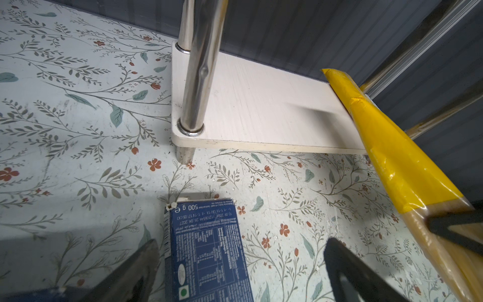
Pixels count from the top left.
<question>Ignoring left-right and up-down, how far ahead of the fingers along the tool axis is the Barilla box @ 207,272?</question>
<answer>about 2.8 centimeters</answer>
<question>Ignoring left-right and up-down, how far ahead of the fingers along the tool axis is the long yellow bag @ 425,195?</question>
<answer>about 8.6 centimeters</answer>
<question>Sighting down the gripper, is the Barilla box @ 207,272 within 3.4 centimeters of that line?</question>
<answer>no</answer>
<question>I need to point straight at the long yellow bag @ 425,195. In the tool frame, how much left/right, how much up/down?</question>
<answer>20.7 centimeters to the right, 4.0 centimeters down</answer>
